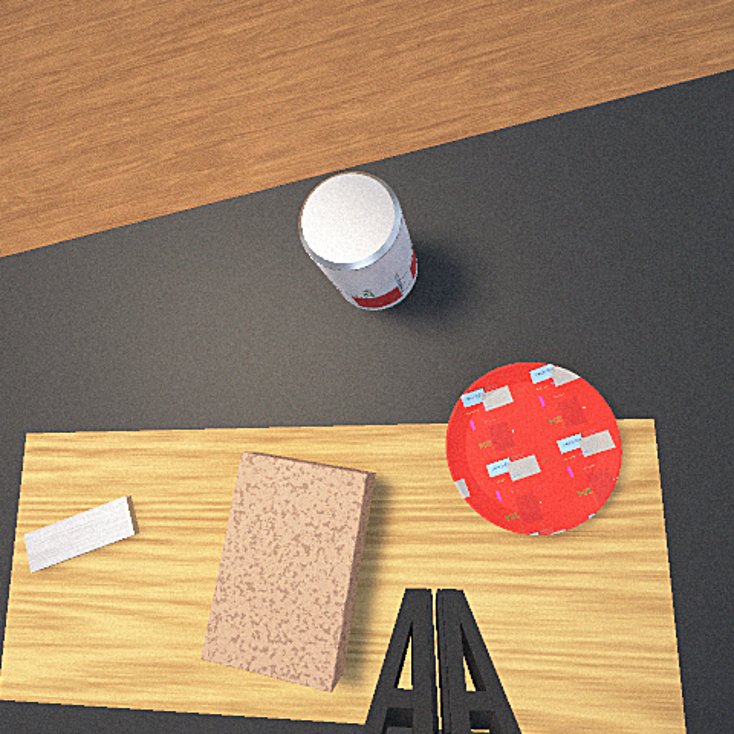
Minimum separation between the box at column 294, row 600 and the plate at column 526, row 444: 0.061 meters
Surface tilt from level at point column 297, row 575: 0°
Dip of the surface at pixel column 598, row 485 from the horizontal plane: 29°
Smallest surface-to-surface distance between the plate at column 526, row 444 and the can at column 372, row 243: 0.096 meters
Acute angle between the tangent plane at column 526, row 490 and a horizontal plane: 0°
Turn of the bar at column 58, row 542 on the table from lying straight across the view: 19°
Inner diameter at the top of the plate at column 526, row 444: 0.131 meters
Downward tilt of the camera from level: 75°
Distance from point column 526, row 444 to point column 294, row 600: 0.216 meters
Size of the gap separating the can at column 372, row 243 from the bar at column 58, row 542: 0.261 meters
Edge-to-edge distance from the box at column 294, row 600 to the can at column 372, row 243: 0.137 meters
